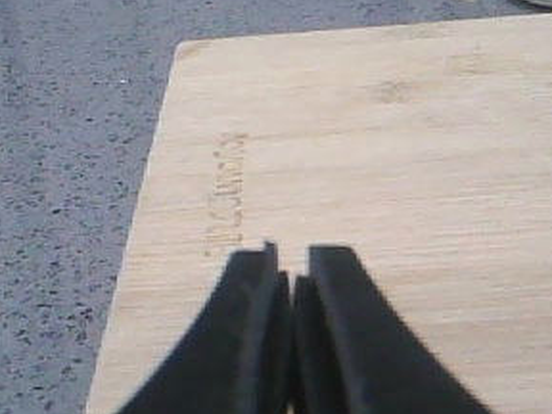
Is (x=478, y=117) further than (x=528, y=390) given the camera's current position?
Yes

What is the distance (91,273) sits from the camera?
0.271m

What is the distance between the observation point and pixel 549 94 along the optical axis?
306 millimetres

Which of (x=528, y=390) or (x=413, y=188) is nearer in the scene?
(x=528, y=390)

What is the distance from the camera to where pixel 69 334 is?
0.815 ft

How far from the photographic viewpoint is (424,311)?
218mm

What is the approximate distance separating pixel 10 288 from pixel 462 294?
126 millimetres

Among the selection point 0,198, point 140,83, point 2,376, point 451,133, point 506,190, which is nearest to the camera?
point 2,376

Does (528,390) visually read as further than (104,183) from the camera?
No

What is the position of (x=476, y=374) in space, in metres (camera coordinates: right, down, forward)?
(0.041, 0.034, 0.199)

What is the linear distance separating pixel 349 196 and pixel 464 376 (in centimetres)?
7.5

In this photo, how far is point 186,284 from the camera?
23.4 cm

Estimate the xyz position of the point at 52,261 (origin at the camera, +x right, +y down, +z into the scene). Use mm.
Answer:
(-65, 15, 278)

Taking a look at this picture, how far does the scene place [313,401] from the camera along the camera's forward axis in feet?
0.349

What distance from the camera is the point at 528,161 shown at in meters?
0.270

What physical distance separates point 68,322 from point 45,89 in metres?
0.160

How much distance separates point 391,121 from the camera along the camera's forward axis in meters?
0.299

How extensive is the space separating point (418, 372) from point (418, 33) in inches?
11.30

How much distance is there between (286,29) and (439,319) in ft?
0.772

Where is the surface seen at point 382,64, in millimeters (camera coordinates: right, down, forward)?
(39, -52, 338)

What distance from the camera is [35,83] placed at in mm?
392

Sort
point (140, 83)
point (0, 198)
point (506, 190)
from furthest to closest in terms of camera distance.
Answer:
point (140, 83) > point (0, 198) > point (506, 190)
